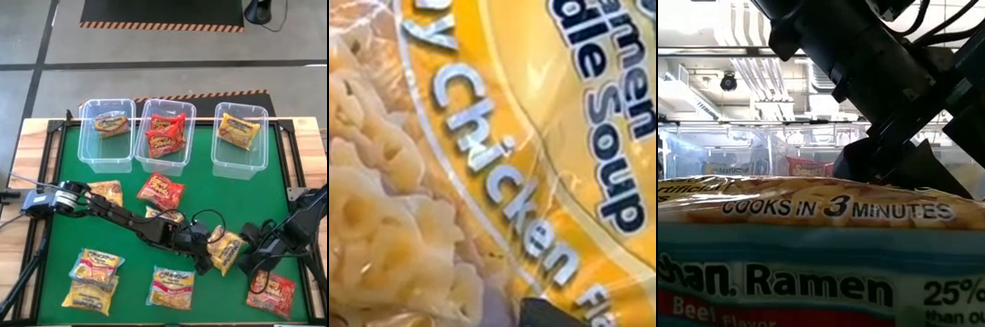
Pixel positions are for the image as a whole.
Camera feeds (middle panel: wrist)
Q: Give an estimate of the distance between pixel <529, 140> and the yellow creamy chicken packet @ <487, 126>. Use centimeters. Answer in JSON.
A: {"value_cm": 0.9}
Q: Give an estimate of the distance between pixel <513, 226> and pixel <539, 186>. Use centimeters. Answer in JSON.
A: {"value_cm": 1.0}
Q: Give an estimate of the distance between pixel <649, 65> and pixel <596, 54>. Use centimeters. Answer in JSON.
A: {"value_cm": 1.2}
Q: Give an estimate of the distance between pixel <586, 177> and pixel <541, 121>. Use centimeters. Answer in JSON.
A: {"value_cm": 1.5}
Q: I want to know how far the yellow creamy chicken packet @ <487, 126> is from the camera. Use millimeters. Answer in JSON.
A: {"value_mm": 121}
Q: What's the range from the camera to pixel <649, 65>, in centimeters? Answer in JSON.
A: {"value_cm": 13.4}
